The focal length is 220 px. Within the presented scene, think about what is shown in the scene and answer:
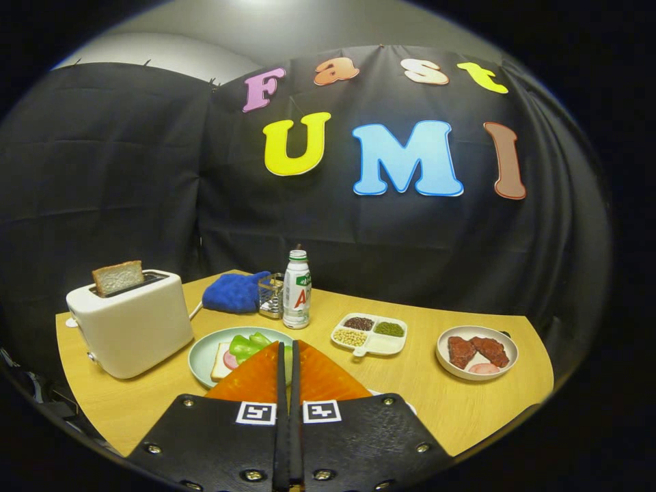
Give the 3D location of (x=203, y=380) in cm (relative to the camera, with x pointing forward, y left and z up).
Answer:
(24.4, 18.1, -23.9)

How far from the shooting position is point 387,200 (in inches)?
26.91

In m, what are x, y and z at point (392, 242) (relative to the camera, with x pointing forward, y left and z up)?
(0.692, -0.206, 0.012)

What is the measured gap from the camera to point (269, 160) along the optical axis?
2.787ft

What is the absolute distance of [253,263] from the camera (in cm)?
93.8

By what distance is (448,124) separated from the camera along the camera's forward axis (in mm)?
561

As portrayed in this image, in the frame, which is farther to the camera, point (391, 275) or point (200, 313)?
point (391, 275)

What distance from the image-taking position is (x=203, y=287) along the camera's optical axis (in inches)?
26.73

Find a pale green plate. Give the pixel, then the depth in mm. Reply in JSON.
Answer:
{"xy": [203, 352], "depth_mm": 318}

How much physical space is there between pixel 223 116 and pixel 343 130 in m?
0.75

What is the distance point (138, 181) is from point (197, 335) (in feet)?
3.00

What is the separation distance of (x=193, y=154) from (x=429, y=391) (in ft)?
4.77

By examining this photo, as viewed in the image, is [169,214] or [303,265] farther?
[169,214]

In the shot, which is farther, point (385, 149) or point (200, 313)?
point (385, 149)

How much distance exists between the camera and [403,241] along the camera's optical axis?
677 millimetres

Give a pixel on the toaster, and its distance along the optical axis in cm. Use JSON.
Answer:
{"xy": [130, 329], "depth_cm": 21.3}

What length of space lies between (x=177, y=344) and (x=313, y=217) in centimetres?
63.1

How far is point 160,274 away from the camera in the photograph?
0.34 meters

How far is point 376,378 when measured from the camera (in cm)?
31.4

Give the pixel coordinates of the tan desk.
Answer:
[441, 397]

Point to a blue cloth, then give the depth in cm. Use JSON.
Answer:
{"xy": [234, 292], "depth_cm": 54.6}
